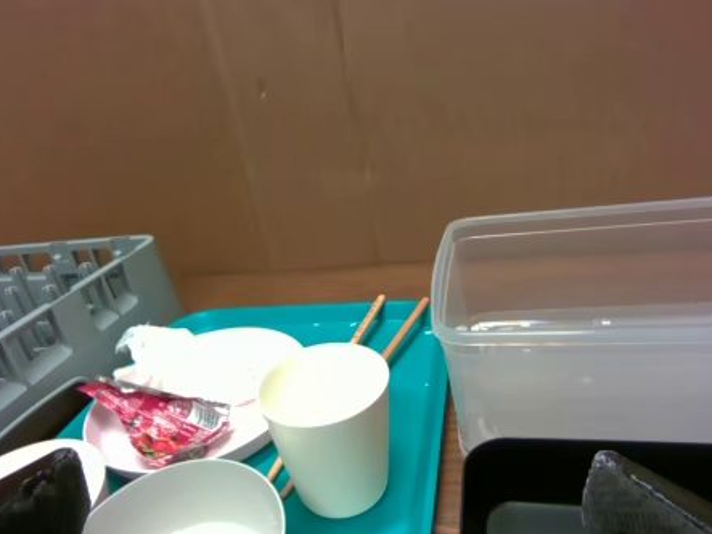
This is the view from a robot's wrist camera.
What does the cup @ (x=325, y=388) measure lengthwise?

I'd say 10.2 cm.

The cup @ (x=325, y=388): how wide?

I'd put it at 6.8 cm.

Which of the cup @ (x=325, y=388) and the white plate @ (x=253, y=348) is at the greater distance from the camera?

the white plate

